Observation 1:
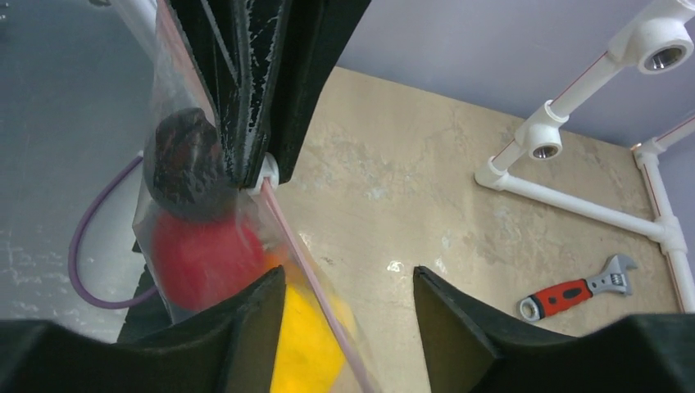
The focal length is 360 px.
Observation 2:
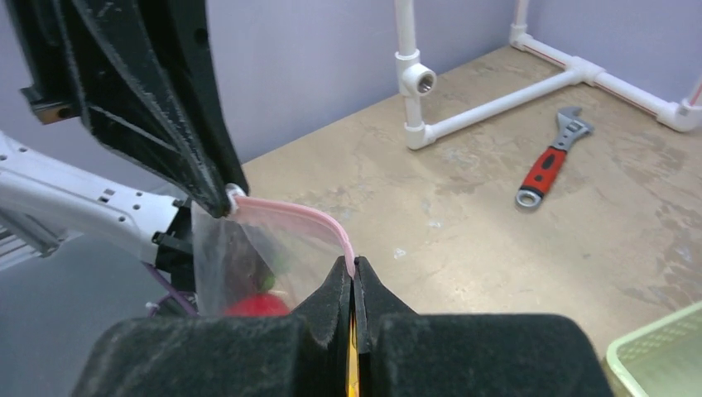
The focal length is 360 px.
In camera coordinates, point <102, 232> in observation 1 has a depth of 39.3 cm.
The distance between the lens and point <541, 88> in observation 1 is 65.1 cm.
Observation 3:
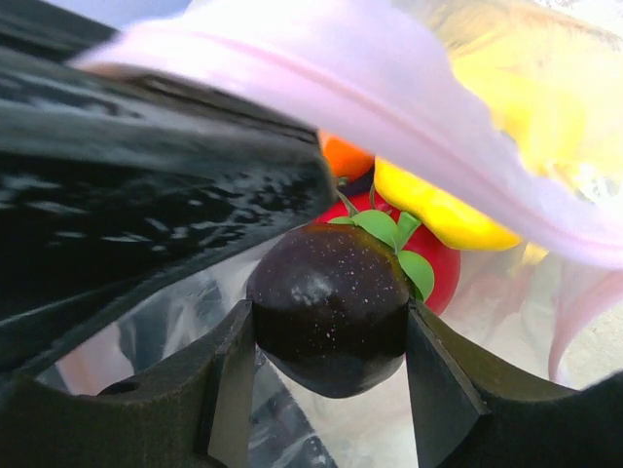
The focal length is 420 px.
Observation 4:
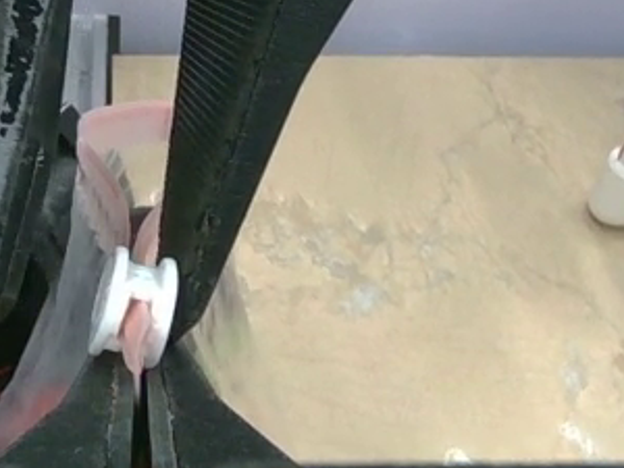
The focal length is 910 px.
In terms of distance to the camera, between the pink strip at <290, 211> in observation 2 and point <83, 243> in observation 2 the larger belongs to point <83, 243> in observation 2.
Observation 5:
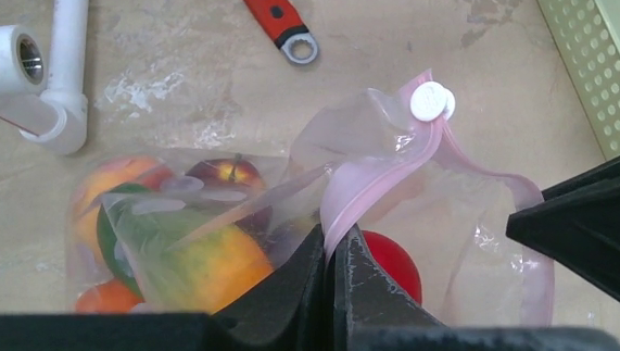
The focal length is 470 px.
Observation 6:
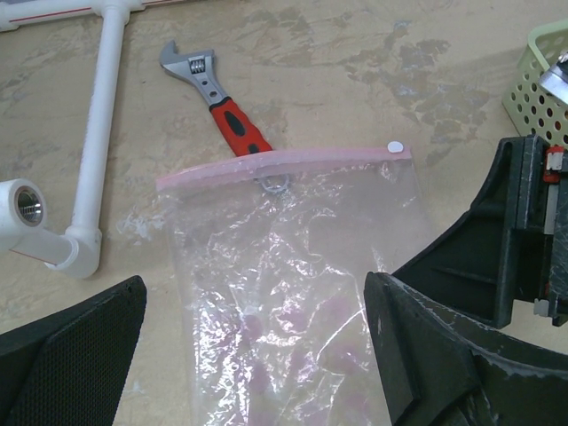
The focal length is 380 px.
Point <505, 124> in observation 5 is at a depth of 42.2 cm.
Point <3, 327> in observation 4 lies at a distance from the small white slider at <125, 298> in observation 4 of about 34.0 cm.
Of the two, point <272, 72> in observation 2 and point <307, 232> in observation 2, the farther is point <272, 72> in observation 2.
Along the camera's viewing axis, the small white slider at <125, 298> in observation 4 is 12.2 cm out.
